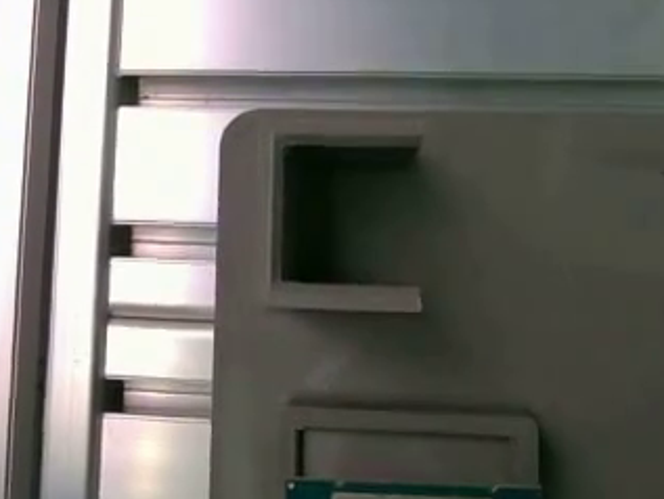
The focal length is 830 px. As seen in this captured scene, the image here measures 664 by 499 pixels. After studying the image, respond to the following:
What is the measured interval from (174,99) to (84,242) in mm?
43

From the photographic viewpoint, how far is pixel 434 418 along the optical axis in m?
0.187

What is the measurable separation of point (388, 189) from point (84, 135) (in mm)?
78

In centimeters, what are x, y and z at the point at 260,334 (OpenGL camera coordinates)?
(-1.7, -1.9, -19.2)

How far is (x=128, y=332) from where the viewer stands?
0.207 metres

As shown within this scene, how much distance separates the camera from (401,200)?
0.636ft

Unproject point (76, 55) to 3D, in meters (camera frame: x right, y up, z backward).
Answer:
(-0.066, 0.050, -0.205)

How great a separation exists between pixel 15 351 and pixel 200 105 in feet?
0.256

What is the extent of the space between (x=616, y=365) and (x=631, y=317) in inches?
0.45

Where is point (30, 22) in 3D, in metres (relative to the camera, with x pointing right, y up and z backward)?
(-0.078, 0.059, -0.205)

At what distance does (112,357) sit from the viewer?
0.681 ft

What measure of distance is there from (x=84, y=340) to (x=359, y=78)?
0.095 m

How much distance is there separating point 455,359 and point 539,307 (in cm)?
2.3

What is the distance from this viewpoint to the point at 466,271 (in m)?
0.195

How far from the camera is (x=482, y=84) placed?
203 millimetres

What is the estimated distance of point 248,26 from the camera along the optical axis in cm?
20.4

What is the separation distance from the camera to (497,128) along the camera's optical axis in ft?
0.642

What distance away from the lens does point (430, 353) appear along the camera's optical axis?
194 mm
